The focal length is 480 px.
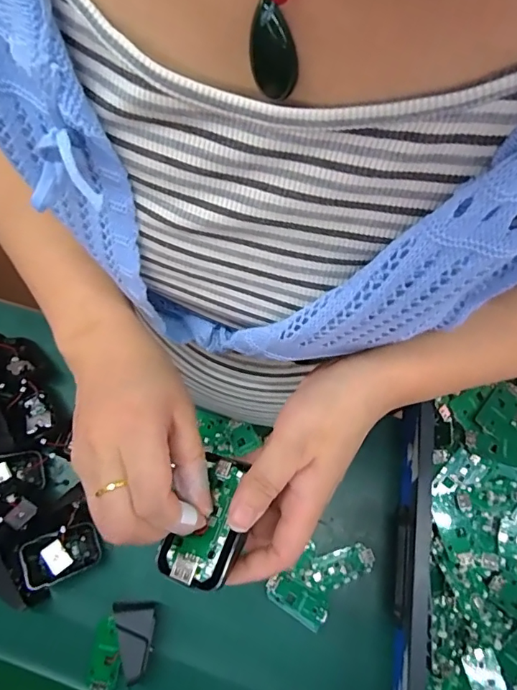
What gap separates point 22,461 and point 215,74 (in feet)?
1.586

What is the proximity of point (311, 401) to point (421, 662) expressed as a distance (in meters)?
0.299

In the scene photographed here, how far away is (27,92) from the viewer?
208mm

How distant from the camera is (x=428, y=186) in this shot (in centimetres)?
18.6

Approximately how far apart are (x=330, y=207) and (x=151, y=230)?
0.092 m

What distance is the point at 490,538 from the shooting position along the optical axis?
1.461 feet

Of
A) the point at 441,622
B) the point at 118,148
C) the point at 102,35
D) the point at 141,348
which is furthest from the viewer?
the point at 441,622

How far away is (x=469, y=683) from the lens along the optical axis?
421 millimetres

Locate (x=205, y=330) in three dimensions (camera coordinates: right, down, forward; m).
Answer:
(-0.034, -0.009, 0.303)

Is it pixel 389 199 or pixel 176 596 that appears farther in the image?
pixel 176 596

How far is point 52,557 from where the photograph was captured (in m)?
0.484

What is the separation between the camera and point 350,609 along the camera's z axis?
19.17 inches

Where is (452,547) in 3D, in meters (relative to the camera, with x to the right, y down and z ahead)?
(0.180, 0.187, 0.445)

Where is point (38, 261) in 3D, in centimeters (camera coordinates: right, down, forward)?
(-13.7, -5.2, 30.1)

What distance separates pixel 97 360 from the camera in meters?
0.269

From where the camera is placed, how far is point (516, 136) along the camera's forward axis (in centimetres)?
16.5

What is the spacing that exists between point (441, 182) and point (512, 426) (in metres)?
0.375

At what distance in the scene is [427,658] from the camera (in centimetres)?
40.7

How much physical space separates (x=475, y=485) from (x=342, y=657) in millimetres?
213

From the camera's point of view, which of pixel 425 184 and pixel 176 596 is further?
pixel 176 596

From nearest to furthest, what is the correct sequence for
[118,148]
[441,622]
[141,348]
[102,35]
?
[102,35]
[118,148]
[141,348]
[441,622]

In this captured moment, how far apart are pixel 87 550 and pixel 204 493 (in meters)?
0.311

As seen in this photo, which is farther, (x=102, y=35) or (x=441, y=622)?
(x=441, y=622)
